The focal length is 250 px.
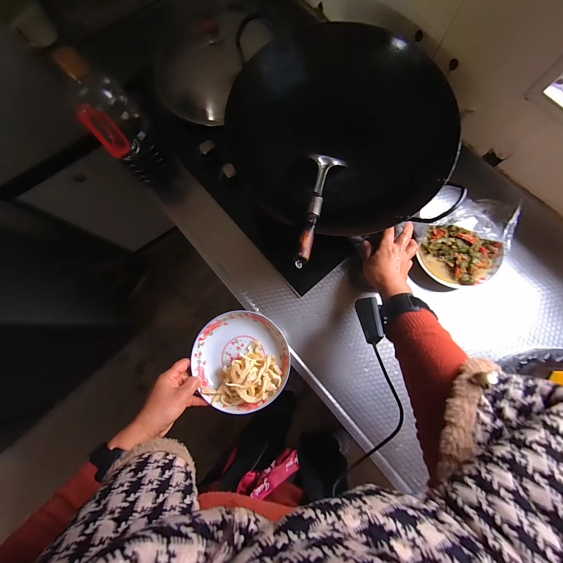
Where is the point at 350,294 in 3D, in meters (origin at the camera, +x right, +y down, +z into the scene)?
(0.147, 0.029, 0.536)

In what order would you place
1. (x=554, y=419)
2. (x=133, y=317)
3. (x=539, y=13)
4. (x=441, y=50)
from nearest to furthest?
(x=554, y=419) → (x=539, y=13) → (x=441, y=50) → (x=133, y=317)

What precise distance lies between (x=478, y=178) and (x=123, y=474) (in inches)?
29.03

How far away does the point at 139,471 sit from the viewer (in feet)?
0.66

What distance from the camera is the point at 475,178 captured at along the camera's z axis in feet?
1.75

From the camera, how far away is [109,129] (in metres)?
0.47

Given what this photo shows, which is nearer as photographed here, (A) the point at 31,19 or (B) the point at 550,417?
(B) the point at 550,417

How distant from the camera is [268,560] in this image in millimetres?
110

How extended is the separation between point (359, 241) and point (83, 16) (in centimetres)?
85.2

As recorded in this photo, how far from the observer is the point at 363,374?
504 millimetres

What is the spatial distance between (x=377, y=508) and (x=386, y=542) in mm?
13

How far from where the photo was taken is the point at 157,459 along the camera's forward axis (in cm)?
21.2

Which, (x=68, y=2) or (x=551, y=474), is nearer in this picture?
(x=551, y=474)

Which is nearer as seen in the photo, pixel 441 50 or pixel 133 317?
pixel 441 50

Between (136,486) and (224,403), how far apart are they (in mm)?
253

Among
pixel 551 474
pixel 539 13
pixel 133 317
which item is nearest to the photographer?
pixel 551 474

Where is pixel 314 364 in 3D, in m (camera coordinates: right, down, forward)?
(0.067, 0.169, 0.512)

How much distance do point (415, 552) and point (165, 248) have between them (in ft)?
4.36

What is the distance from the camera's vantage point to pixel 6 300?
0.93m

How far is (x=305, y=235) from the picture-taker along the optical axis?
1.199 feet

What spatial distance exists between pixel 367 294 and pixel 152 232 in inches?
41.60

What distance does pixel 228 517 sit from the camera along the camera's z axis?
0.424 feet

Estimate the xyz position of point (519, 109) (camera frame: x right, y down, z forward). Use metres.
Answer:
(0.404, -0.293, 0.425)
